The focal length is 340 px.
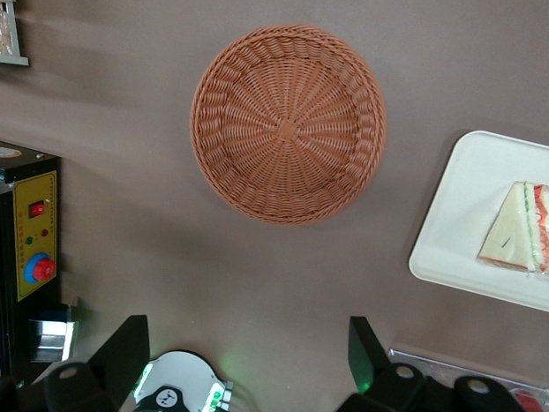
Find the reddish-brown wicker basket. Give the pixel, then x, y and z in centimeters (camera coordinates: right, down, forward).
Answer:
(289, 123), at (2.3, -13.1, 54.8)

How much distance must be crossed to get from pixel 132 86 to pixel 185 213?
0.777 ft

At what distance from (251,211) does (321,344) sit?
32.8cm

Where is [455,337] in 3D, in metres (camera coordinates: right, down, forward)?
(0.345, 0.250, 0.640)

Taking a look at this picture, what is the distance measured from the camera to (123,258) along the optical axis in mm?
690

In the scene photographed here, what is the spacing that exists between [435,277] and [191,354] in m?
0.514

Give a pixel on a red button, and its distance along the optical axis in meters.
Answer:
(44, 270), 0.633 meters

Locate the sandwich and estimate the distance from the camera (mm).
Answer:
[522,229], 518 mm

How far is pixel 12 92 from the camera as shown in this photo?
0.612 meters

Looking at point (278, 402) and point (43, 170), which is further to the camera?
point (278, 402)

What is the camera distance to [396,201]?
1.892 feet

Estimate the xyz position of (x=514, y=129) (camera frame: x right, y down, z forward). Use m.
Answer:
(0.366, -0.117, 0.518)

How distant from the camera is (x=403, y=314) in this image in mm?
641

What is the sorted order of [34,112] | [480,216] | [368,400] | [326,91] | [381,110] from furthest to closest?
[34,112] > [480,216] > [326,91] > [381,110] > [368,400]

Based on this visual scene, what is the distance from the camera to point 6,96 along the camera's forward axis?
616 millimetres

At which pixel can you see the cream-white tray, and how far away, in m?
(469, 217), 0.566 m

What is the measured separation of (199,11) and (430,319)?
0.667 metres

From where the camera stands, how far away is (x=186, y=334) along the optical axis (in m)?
0.727

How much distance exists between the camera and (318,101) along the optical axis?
531mm

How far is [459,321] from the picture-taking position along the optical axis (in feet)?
2.066

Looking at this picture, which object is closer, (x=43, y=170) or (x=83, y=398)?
(x=83, y=398)
